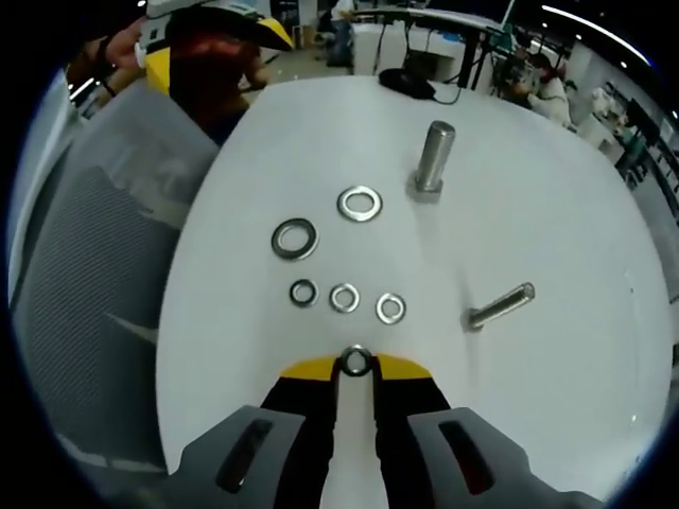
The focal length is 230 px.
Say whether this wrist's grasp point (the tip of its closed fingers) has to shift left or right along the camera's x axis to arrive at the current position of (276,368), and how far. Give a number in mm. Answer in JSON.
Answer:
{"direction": "left", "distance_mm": 48}

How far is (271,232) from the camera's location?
0.547 feet

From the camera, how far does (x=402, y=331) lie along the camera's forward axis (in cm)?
13.1

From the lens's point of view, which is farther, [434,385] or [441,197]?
[441,197]

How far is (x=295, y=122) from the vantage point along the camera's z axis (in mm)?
246

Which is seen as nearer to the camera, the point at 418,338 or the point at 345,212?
the point at 418,338

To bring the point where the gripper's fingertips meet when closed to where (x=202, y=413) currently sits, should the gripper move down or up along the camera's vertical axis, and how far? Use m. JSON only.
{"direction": "down", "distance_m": 0.045}

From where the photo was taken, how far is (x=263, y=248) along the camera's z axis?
0.160 metres

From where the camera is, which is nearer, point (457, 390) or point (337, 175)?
point (457, 390)

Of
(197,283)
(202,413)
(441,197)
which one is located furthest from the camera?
(441,197)

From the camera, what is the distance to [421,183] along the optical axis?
0.166 metres

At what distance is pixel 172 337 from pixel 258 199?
13.9 cm

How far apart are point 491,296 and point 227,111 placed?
0.786 meters

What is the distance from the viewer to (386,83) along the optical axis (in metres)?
0.300

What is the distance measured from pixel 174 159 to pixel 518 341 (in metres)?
0.371

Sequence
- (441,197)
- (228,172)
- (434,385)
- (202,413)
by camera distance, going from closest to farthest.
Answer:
(434,385)
(202,413)
(441,197)
(228,172)

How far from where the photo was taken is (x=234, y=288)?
146mm

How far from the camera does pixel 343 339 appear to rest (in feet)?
0.425

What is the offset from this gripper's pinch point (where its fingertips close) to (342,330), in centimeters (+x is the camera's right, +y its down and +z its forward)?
(-0.8, -1.8, 0.7)

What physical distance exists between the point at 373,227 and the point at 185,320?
0.535ft

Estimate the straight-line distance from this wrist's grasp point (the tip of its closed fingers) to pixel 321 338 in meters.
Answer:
0.024

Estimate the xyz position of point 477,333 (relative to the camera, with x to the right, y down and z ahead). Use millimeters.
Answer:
(87, 50, 126)

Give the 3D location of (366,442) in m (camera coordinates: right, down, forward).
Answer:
(0.011, 0.108, 0.099)

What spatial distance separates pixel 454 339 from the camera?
0.413ft

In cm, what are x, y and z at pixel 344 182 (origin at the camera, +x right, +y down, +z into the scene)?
(-0.3, -6.6, 18.9)

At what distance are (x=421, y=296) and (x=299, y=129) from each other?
23.1 centimetres

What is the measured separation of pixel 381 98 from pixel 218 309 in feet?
1.148
